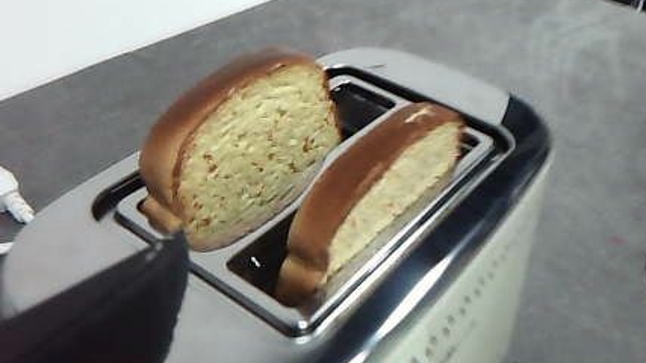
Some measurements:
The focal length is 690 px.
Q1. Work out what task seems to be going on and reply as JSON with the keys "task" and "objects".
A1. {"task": "putting bread into a toaster or taking it out", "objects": ["bread slices", "toaster"]}

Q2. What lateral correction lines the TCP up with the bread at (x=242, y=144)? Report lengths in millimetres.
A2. 79 left

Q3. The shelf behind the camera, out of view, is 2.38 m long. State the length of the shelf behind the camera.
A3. 2.38 m

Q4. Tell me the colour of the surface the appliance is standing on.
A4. The surface is grey.

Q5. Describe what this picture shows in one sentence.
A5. Two slices of bread stick up out of the slots of a toaster on a grey surface, with a dark gripper finger at the lower left.

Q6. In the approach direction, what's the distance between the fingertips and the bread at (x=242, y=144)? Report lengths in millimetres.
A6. 164

